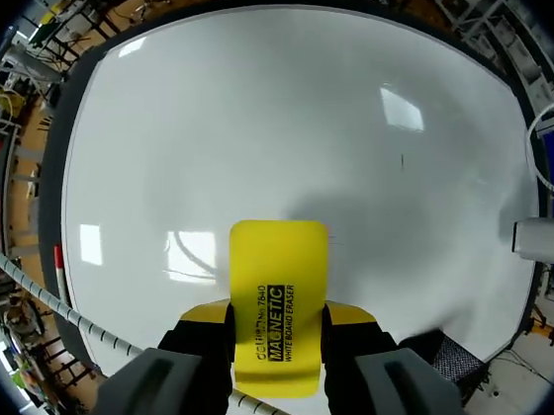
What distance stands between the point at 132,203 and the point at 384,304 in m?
0.28

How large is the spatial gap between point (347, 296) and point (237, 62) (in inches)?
10.42

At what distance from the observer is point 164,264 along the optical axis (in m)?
0.18

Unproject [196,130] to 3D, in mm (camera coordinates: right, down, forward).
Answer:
(-79, -75, 183)

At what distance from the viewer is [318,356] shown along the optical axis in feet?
0.26

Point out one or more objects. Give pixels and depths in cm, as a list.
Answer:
- yellow eraser (277, 258): 9.0 cm

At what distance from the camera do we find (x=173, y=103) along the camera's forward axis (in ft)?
0.61

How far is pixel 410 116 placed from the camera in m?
0.18

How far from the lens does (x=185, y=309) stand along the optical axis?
17.6cm

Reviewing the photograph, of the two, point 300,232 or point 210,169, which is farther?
point 210,169

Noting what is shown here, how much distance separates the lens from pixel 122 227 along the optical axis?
18.2 centimetres

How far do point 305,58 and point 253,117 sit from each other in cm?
9.3

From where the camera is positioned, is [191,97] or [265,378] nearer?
[265,378]

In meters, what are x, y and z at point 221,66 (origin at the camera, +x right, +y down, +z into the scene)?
(-0.062, -0.156, 0.186)

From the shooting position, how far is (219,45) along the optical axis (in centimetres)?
18.8

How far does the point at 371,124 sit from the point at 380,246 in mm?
118

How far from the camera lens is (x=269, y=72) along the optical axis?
0.603 feet
